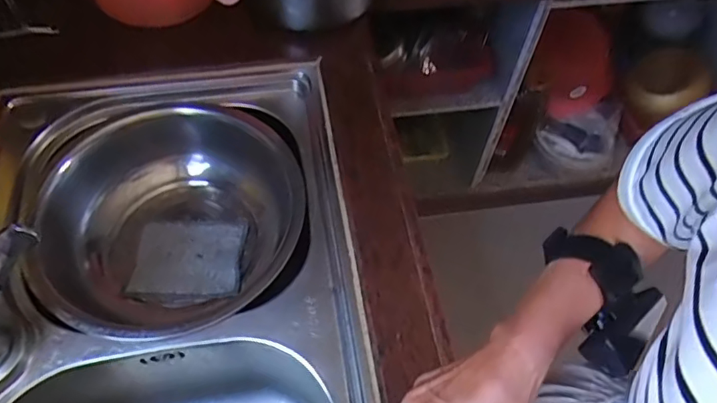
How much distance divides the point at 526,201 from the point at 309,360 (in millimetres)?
1219

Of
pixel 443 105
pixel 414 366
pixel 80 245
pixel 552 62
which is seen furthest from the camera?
pixel 552 62

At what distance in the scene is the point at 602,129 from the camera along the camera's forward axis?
1.497m

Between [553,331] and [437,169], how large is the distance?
112.6 centimetres

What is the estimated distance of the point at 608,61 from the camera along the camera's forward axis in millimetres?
1448

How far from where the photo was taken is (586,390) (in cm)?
41.4

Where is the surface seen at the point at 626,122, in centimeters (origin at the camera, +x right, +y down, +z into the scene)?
(75.5, -22.4, 148.2)

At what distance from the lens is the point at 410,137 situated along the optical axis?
154.0cm

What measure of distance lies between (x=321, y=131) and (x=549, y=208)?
3.777ft

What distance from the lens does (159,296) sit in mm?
670

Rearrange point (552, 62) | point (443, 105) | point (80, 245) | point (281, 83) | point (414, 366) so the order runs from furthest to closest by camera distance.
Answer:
point (552, 62) > point (443, 105) > point (281, 83) > point (80, 245) > point (414, 366)

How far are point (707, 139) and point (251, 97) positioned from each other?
57.5cm

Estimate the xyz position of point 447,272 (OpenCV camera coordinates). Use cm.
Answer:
(28.7, 22.9, 168.5)

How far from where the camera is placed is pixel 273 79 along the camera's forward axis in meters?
0.735

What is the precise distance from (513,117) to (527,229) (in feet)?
1.296

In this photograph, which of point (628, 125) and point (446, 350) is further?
point (628, 125)

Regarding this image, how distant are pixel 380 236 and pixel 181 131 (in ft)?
0.993

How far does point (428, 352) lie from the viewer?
52.1cm

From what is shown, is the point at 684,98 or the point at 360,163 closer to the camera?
the point at 360,163

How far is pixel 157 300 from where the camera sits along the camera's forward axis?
2.193 feet

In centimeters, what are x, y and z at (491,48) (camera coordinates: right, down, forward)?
(30.4, -34.8, 120.0)

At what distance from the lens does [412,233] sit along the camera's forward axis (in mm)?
584
